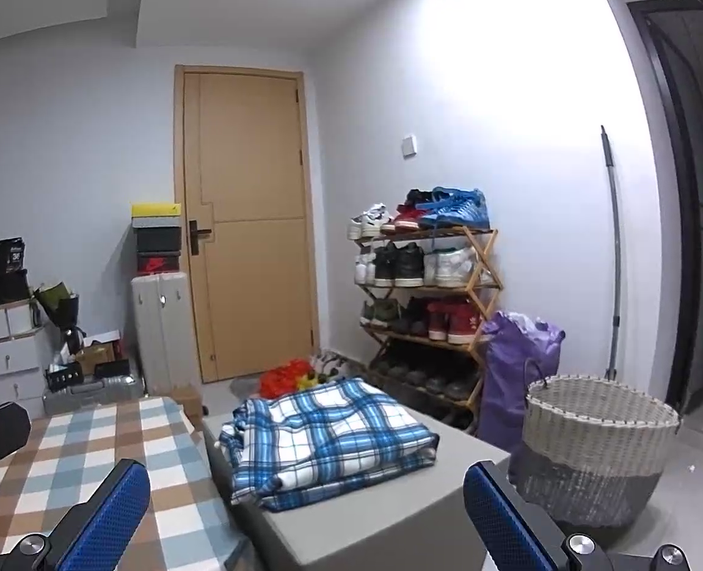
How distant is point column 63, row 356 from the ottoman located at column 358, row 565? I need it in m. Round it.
1.7
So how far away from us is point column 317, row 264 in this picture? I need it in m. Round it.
2.7
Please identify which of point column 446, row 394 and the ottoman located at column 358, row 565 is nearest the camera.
ottoman located at column 358, row 565
